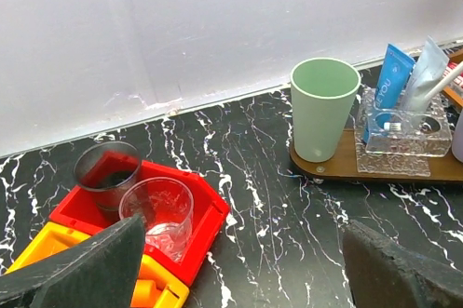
how much to nudge the hand left or right for the matte green cup near x=325, y=83
(A) left: 4 in
(B) right: 4 in
B
Is the dark cup near x=106, y=170 located at the right of the gripper, in this picture?
(A) No
(B) Yes
A
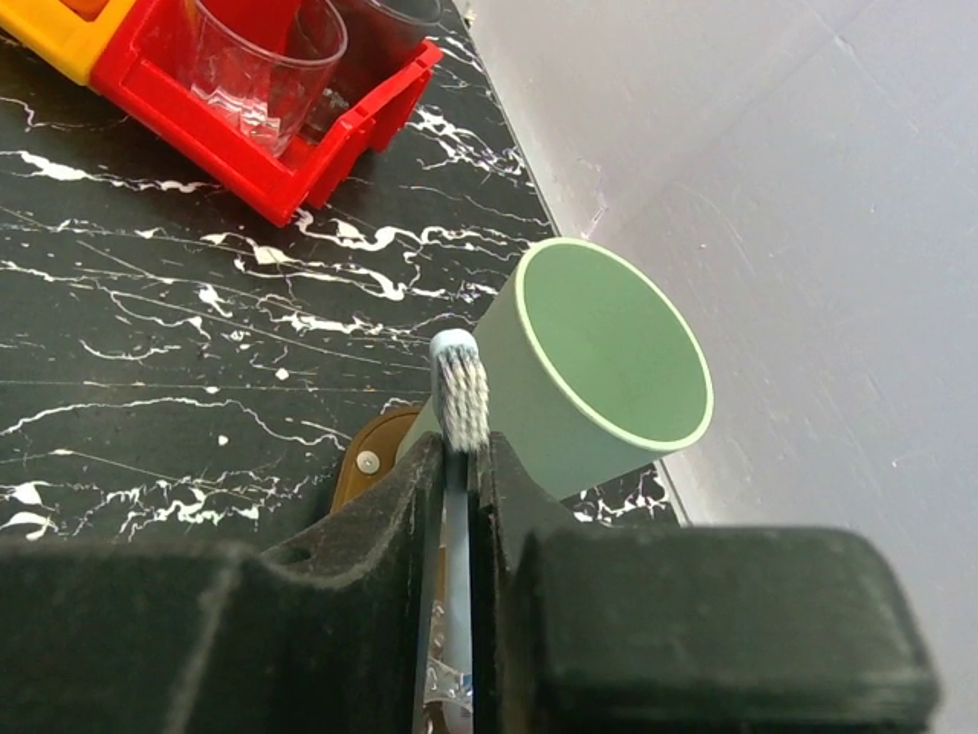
how much to nudge the hand left or right for the matte green cup
(A) left: 2 in
(B) right: 2 in
B
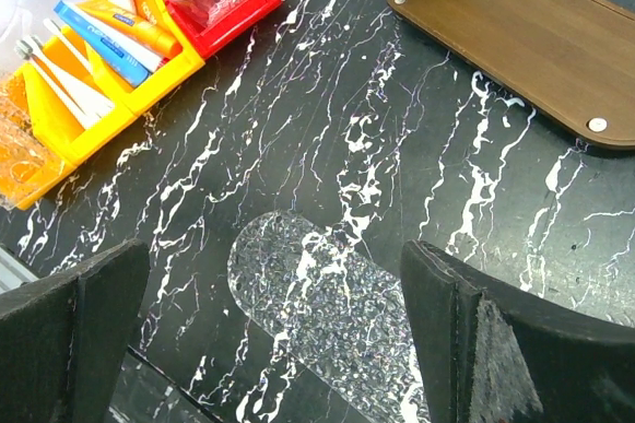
how much to nudge the hand left or right for the wooden tray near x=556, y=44
(A) right: 9 in
(B) left: 9 in
A
